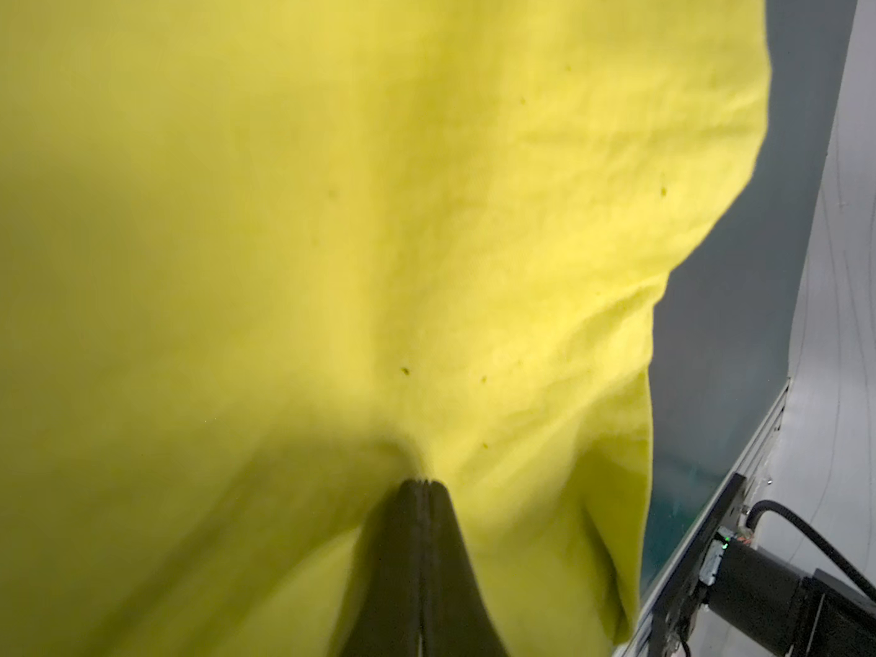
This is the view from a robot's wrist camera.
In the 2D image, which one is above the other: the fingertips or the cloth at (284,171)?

the cloth at (284,171)

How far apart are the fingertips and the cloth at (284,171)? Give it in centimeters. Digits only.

7.6

